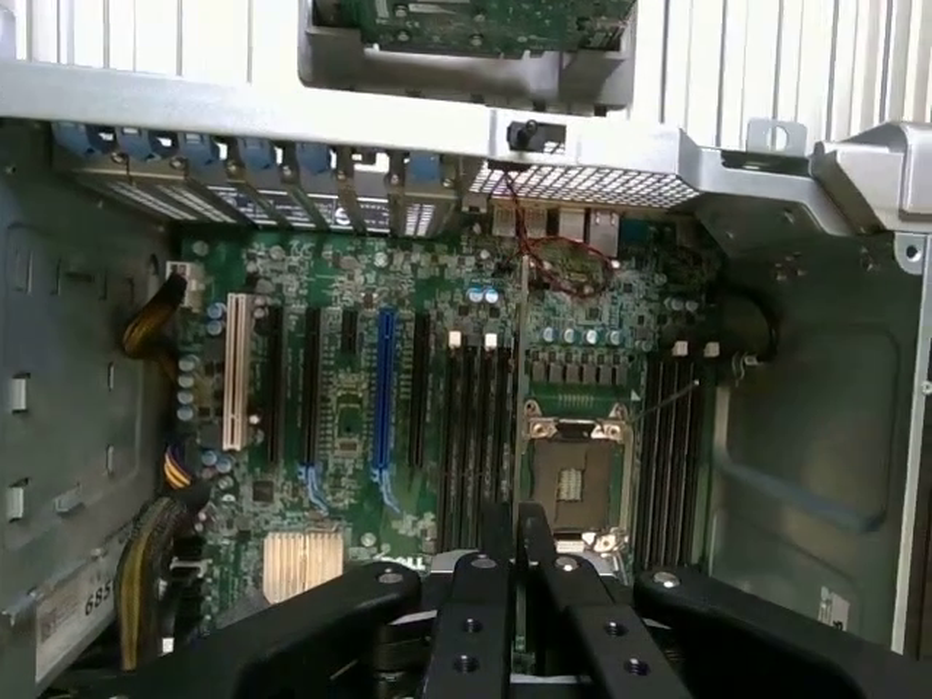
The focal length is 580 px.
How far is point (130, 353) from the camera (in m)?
0.266
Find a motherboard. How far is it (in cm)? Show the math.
Location: (376, 386)
Edge pixels: (177, 429), (641, 415)
Apparent size = sqrt((641 - 177)^2 + (429 - 415)^2) = 464 px
Physical size: about 27.7 cm
Distance from the camera = focal length * physical size / apparent size = 580 * 27.7 / 464 = 34.6 cm
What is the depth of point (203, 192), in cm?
24.3
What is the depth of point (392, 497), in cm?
34.1
